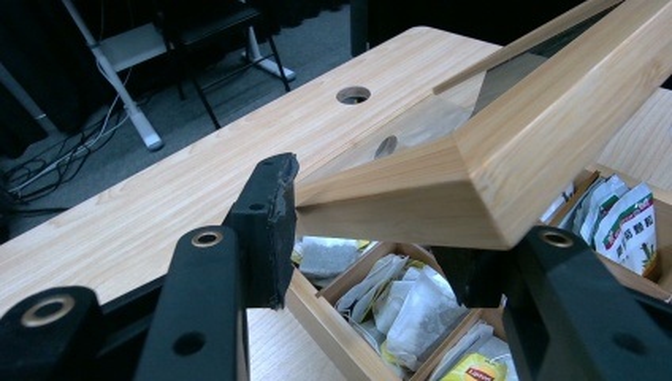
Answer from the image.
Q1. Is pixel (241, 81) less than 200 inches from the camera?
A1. yes

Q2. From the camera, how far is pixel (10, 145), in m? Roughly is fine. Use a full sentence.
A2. The z-distance from the camera to pixel (10, 145) is 1.70 meters.

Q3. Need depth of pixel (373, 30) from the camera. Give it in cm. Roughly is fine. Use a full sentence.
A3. From the lens, pixel (373, 30) is about 149 centimeters away.

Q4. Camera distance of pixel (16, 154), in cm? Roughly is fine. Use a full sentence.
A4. The camera sees pixel (16, 154) at a depth of 172 centimeters.

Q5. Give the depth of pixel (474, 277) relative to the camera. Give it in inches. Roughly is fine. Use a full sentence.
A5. The distance from the camera to pixel (474, 277) is 3 inches.

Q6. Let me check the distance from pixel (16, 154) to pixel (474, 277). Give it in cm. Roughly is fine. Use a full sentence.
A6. A straight line from pixel (16, 154) to pixel (474, 277) would be 233 centimeters long.

